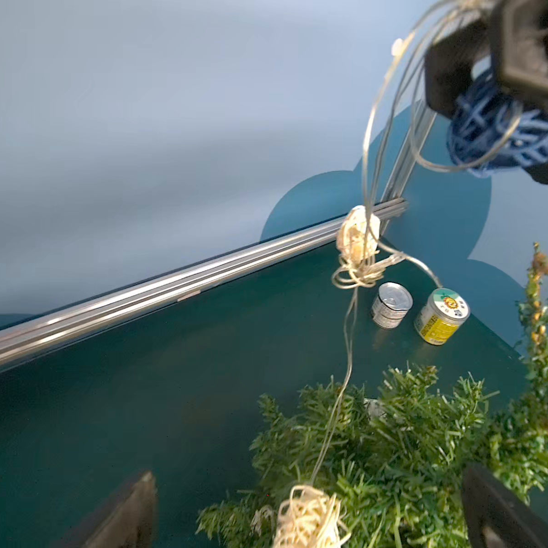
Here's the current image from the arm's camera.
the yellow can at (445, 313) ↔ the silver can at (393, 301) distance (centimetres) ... 10.3
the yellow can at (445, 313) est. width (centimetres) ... 7.7
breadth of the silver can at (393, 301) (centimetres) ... 6.9
